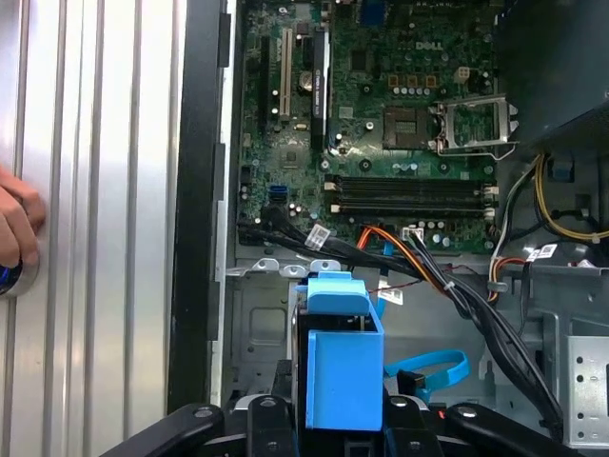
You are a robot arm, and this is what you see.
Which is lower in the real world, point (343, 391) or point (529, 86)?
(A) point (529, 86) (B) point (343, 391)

A

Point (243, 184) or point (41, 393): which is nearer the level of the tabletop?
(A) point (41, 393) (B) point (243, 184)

A

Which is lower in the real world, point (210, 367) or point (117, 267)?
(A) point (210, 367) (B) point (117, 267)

B

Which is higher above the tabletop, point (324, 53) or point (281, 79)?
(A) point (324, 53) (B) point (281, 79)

A

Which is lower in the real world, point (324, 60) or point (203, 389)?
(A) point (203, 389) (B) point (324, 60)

B

